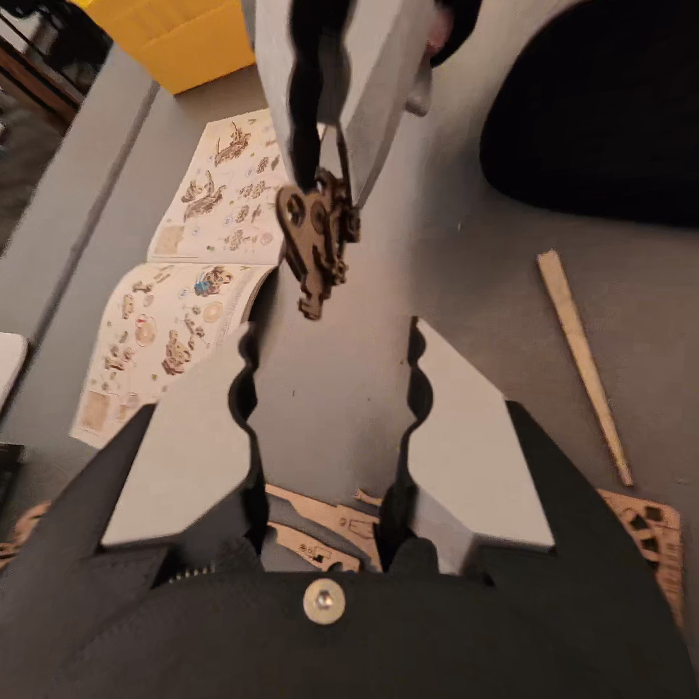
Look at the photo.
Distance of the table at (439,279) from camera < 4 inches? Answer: no
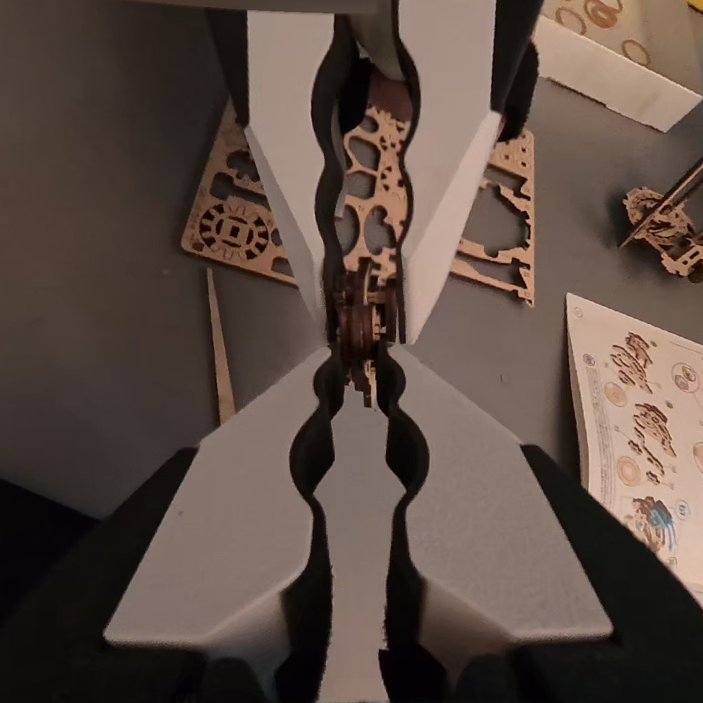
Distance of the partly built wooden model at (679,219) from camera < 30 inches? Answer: yes
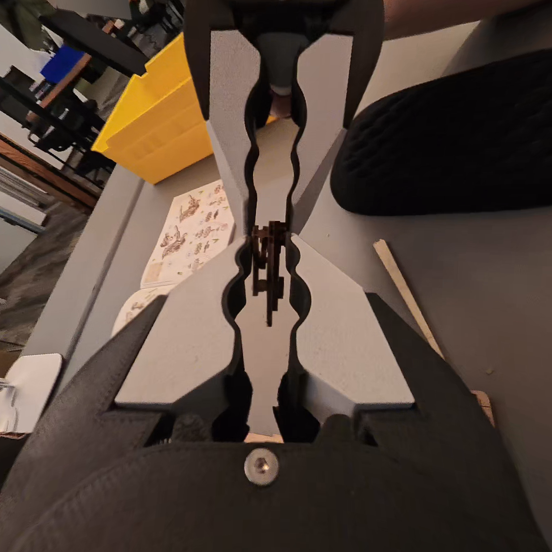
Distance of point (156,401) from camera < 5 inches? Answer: yes
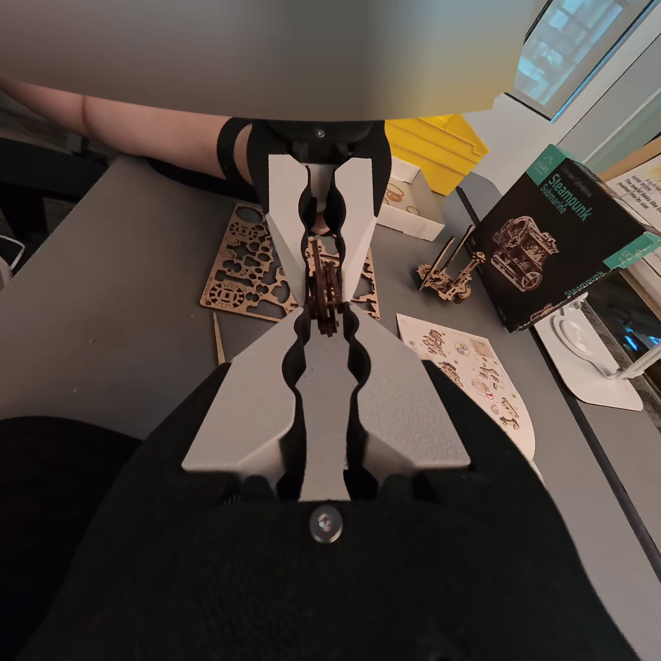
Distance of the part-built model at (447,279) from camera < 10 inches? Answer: no
